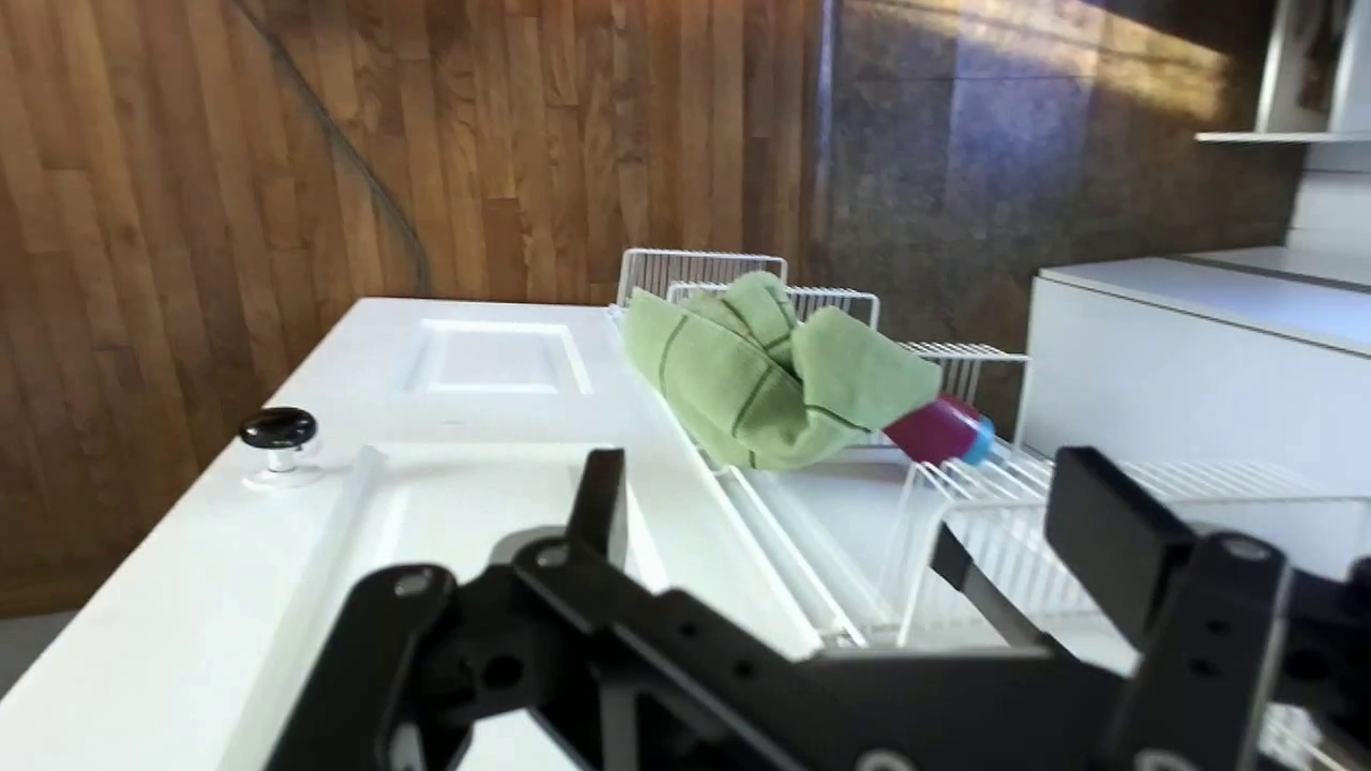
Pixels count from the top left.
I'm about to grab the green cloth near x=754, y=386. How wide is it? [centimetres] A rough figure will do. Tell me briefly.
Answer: The green cloth near x=754, y=386 is roughly 13 cm across.
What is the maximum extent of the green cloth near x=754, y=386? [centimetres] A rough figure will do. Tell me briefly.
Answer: At full length, the green cloth near x=754, y=386 measures close to 23 cm.
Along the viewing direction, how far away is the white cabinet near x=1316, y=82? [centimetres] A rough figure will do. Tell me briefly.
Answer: From where the picture was taken, the white cabinet near x=1316, y=82 is about 165 cm away.
